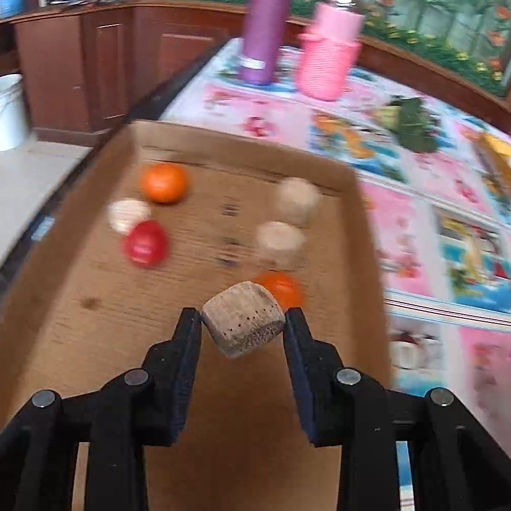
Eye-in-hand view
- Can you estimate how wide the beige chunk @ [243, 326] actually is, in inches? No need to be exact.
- Around 1 in across.
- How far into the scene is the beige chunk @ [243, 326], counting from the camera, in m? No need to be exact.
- Looks like 0.11 m.
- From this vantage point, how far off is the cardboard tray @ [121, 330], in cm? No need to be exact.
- I'd estimate 17 cm.
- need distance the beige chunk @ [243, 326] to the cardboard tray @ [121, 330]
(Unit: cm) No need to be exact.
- Looks like 10 cm.
